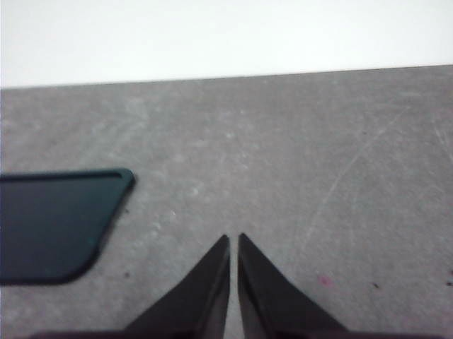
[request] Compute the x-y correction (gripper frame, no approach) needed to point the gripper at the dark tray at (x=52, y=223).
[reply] left 18.0 centimeters, down 9.6 centimeters
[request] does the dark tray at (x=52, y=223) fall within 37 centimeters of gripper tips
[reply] yes
